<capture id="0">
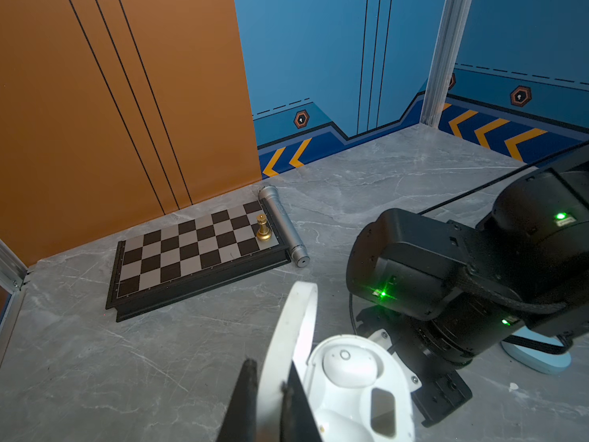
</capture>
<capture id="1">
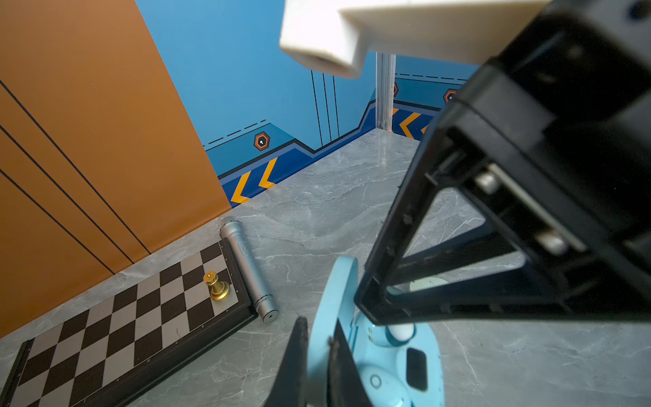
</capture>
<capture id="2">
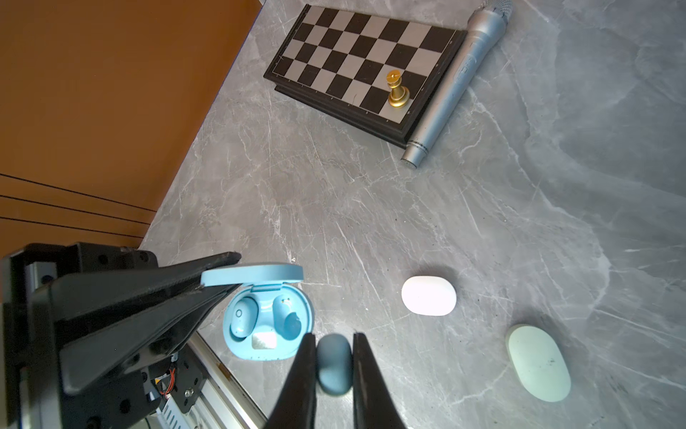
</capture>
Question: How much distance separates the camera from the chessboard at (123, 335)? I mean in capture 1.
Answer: 0.330 m.

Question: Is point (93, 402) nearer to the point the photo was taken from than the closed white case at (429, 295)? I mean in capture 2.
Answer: Yes.

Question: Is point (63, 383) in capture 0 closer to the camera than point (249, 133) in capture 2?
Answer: Yes.

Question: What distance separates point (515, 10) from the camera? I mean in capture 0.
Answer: 0.666 m.

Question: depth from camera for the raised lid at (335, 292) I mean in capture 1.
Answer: 0.093 m.

